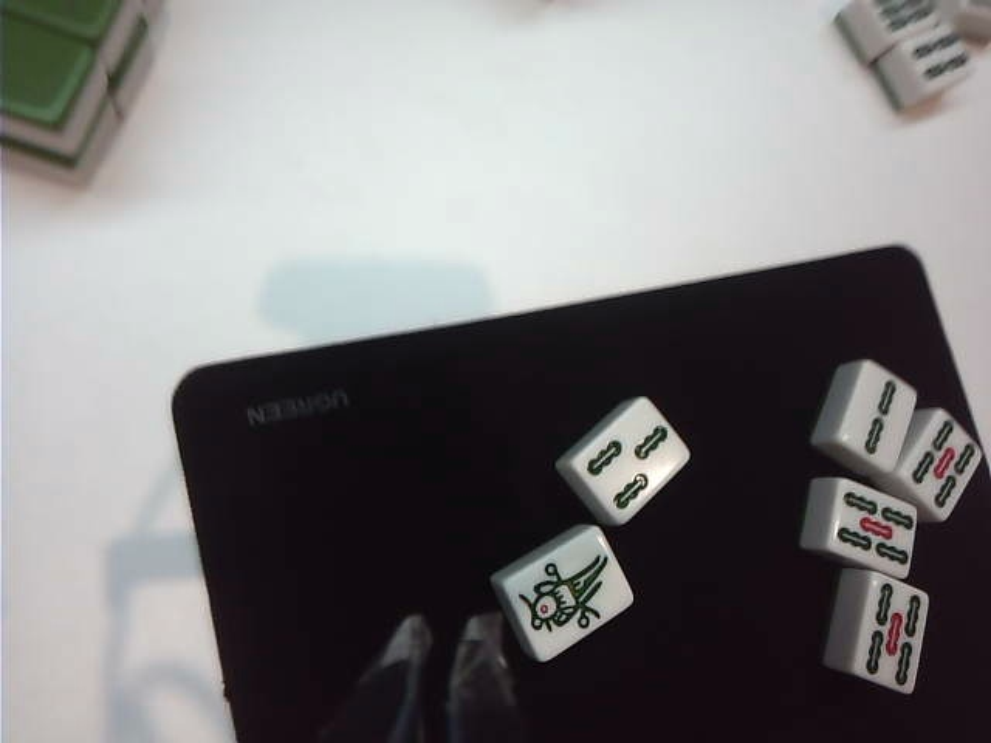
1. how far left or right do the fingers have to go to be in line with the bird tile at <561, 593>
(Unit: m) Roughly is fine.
About 0.03 m right.
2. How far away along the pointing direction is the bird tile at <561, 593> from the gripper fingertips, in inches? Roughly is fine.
That'd be 5 in.
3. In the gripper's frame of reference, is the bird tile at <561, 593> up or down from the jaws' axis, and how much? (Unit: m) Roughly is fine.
Move the gripper 0.11 m down.
